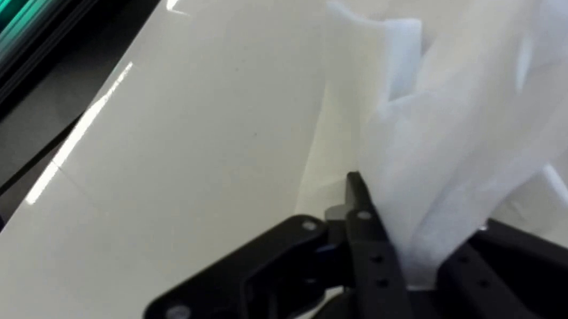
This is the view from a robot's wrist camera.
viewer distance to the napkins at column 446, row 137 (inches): 4.9
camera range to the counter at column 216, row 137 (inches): 8.0
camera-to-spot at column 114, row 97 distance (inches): 8.4
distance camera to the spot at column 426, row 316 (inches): 3.4
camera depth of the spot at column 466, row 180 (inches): 4.8
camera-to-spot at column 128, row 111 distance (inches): 8.4
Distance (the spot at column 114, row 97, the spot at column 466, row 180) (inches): 7.0
